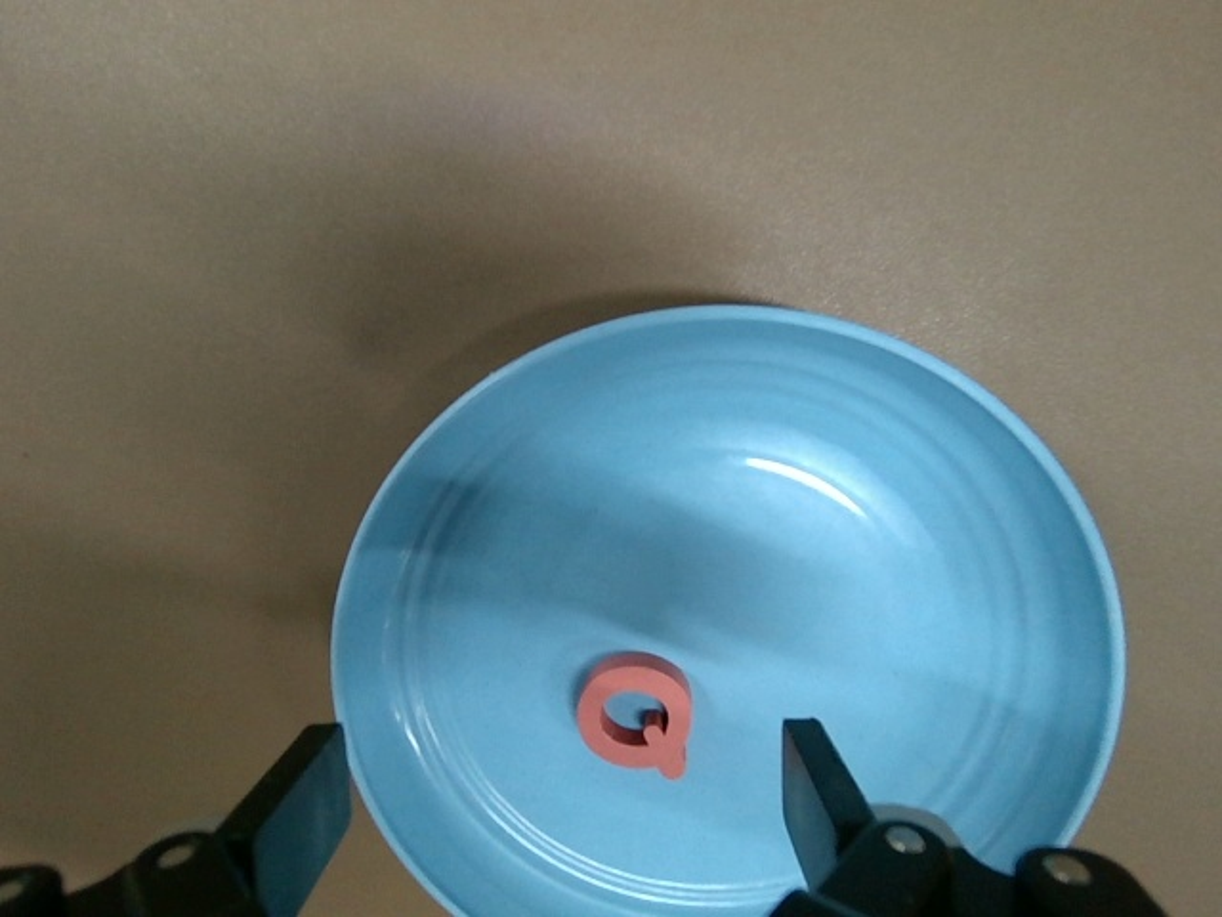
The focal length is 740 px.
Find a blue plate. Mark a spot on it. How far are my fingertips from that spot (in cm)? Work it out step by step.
Where the fingertips would meet: at (566, 730), depth ≈ 16.4 cm
Blue plate: at (774, 501), depth ≈ 19.6 cm
Forward = object depth - fingertip depth = 19.6 - 16.4 = 3.2 cm
Right of the fingertips ≈ 5.3 cm
Down from the fingertips ≈ -4.9 cm
Straight-line distance = sqrt(forward^2 + right^2 + down^2) = sqrt(3.2^2 + 5.3^2 + (-4.9)^2) = 7.9 cm
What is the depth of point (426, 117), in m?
0.181
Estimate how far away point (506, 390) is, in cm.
17.4
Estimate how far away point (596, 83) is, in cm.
17.7
